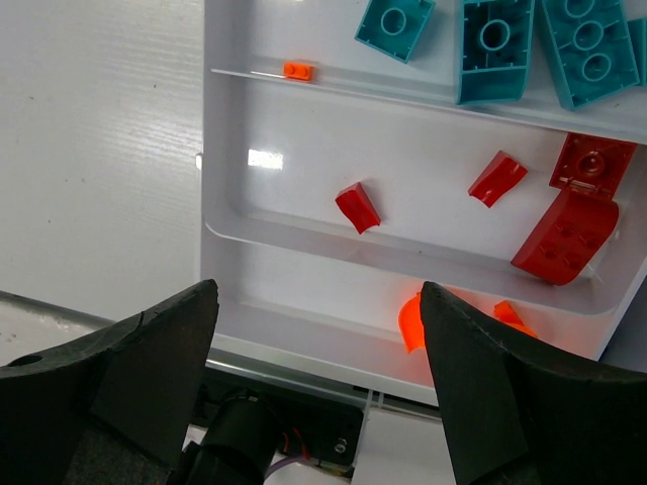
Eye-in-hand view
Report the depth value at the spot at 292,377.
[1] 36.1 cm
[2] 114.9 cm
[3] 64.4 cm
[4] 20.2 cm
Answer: 1
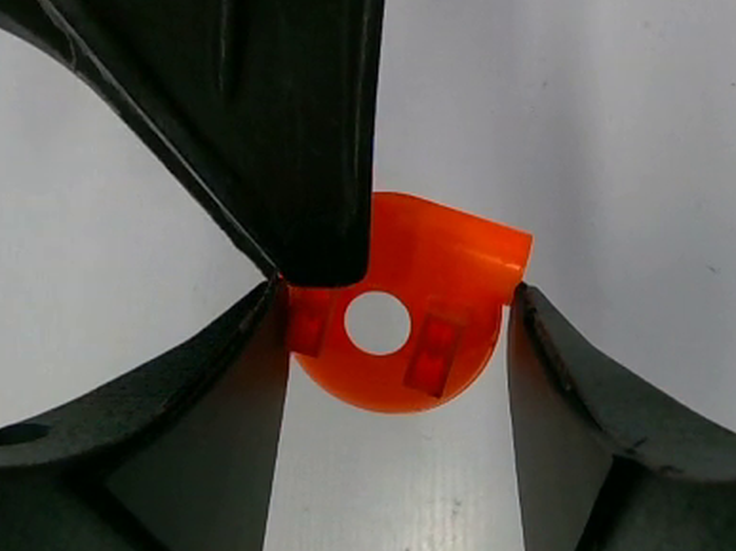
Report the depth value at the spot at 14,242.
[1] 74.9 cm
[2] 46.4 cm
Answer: 2
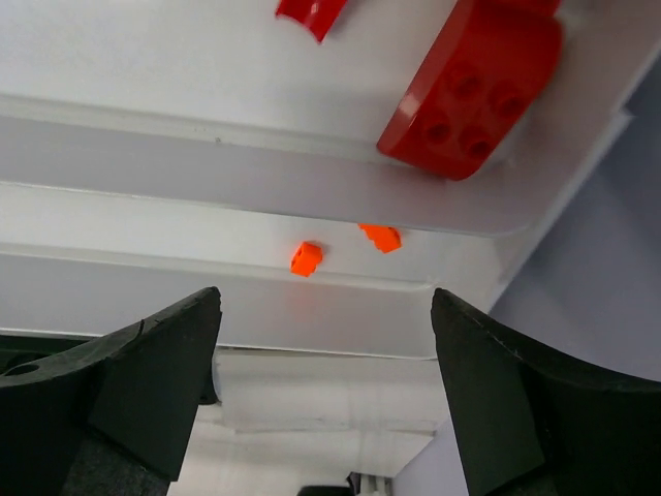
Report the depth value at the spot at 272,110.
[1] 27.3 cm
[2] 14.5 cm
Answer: 2
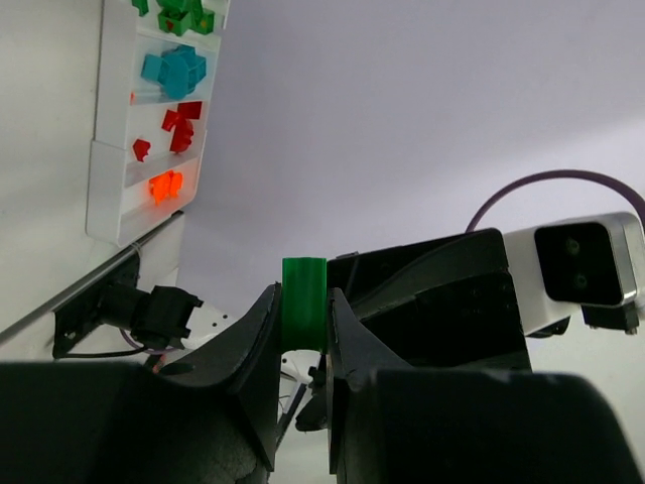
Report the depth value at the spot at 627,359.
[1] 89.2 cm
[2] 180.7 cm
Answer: 1
